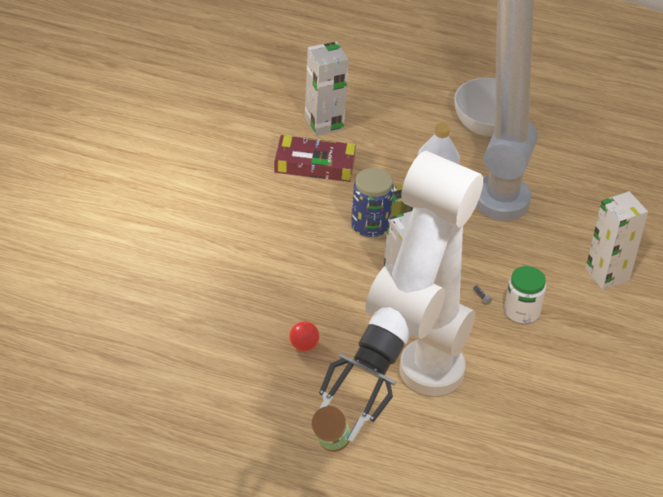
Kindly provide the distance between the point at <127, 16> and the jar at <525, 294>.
About 1.35 m
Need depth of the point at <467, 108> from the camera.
About 3.62 m
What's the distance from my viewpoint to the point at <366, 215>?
About 3.26 m
